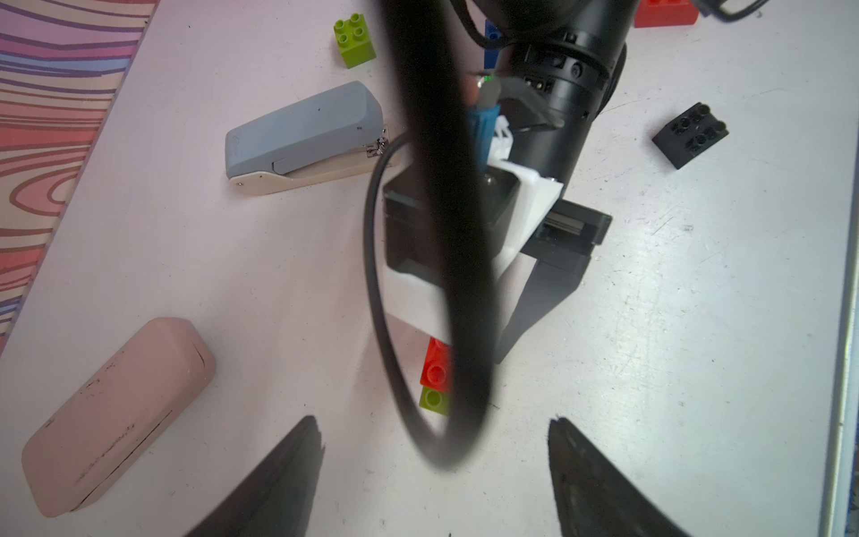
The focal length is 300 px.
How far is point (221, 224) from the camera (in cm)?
29.7
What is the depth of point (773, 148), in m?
0.233
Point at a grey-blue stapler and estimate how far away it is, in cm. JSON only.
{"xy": [302, 134], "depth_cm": 23.0}
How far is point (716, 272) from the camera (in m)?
0.224
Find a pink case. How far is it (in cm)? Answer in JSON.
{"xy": [116, 419], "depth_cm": 24.1}
